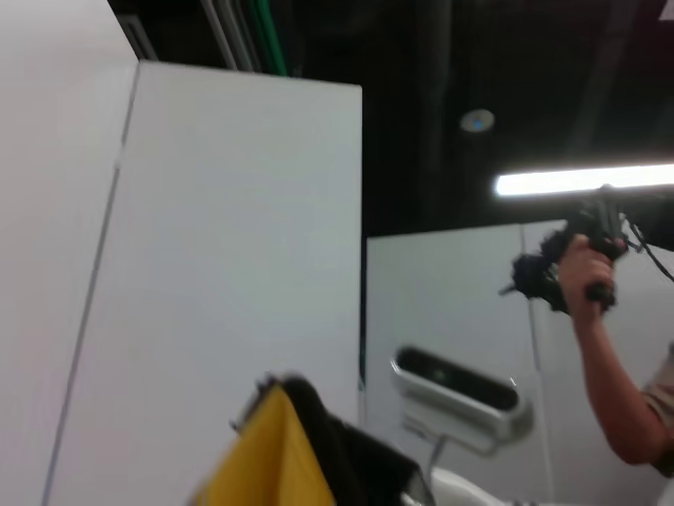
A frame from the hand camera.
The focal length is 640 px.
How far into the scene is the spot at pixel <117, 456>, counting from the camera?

about 767 mm

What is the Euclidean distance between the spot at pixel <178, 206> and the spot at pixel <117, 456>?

about 346 mm

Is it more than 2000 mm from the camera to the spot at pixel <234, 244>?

no

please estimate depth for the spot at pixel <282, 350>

about 831 mm

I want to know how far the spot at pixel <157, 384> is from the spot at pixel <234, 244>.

about 214 mm

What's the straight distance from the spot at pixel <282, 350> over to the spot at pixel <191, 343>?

about 119 mm

